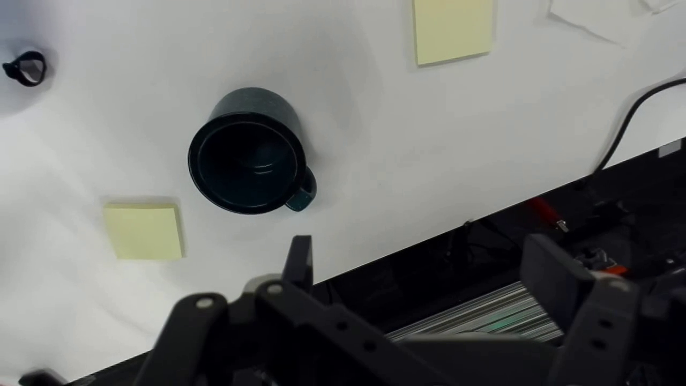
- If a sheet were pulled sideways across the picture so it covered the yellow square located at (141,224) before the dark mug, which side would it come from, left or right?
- left
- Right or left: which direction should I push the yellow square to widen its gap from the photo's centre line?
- left
